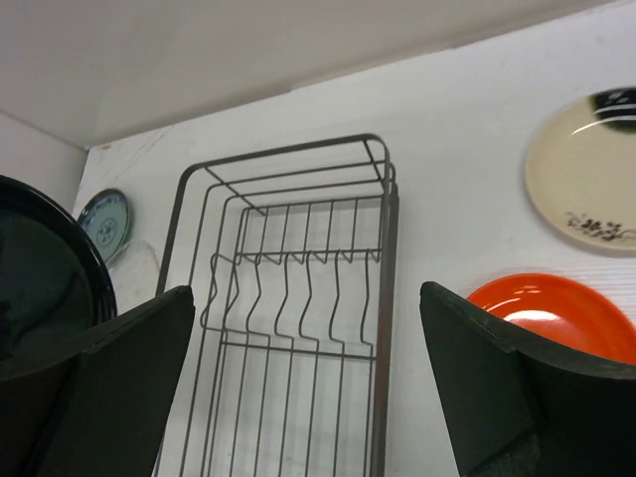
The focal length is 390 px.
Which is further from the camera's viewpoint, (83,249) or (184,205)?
(184,205)

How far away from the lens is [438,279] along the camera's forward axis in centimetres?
39.1

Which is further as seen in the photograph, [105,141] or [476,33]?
[105,141]

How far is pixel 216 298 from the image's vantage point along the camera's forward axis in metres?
0.520

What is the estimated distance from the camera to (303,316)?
0.448 meters

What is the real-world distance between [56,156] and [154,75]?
1.203ft

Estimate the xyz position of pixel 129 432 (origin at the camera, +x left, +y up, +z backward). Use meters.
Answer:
(0.048, -0.049, -0.099)

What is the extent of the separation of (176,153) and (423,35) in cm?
42.0

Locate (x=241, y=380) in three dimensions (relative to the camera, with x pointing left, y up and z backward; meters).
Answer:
(0.092, -0.164, -0.462)

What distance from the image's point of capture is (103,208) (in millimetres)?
695

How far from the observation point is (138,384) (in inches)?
4.08

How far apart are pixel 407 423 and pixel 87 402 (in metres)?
0.342

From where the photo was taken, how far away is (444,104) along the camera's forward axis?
0.444 metres

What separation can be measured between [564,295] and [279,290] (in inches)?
11.63

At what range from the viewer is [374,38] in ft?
1.538

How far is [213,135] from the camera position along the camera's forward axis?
24.37 inches

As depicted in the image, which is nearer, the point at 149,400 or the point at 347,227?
the point at 149,400
